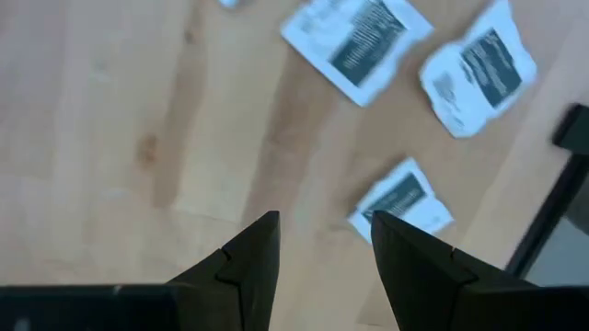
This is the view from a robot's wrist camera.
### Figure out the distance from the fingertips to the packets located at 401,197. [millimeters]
80 millimetres

